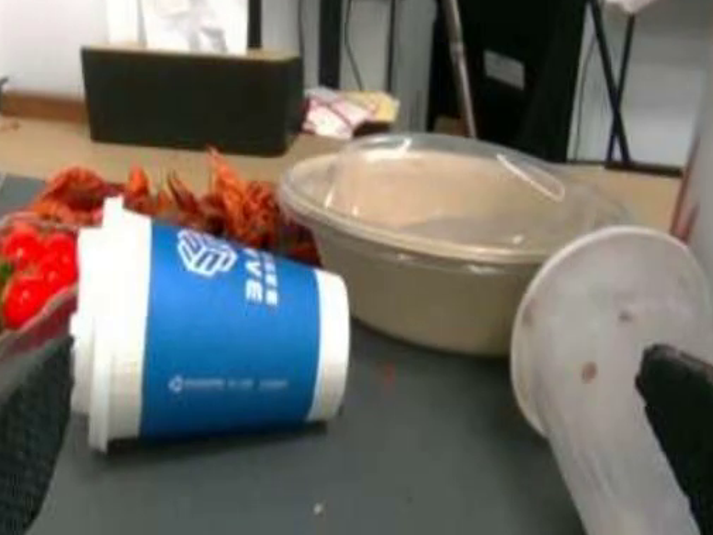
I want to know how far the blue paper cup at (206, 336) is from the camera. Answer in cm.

31 cm from the camera.

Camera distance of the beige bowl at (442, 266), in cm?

Close to 36 cm.

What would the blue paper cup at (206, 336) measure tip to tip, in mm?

About 125 mm.

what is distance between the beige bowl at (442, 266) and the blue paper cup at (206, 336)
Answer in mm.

It's about 129 mm.

